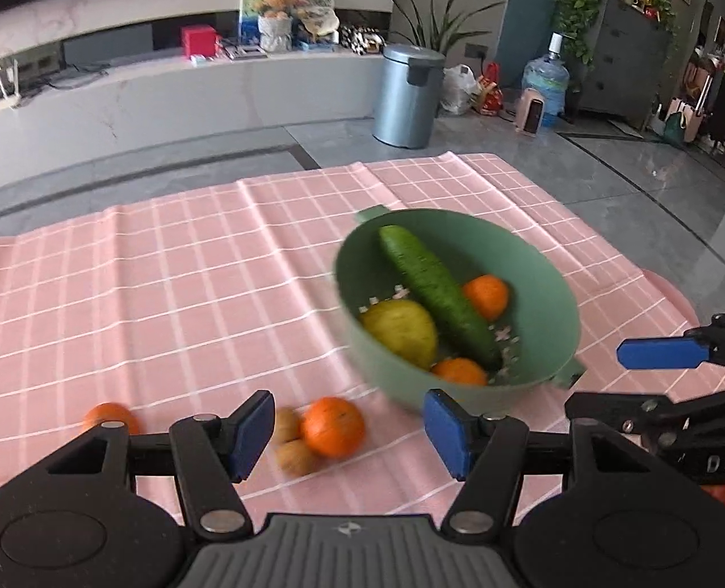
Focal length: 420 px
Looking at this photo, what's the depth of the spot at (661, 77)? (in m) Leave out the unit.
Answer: 2.486
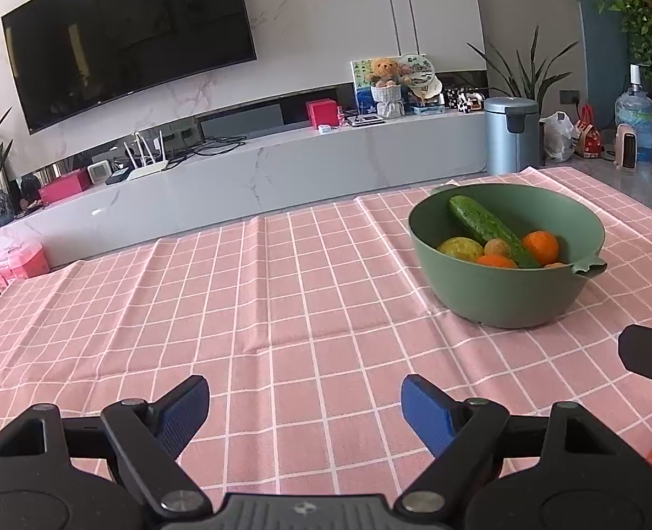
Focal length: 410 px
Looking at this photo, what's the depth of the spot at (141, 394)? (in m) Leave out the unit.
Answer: 0.340
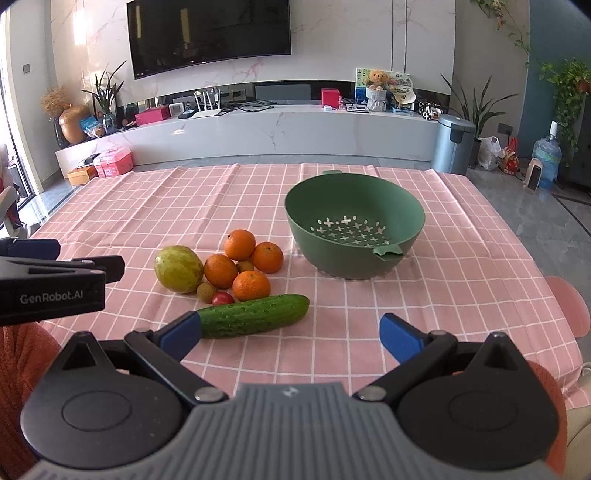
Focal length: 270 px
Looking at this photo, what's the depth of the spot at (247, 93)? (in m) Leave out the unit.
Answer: 1.796
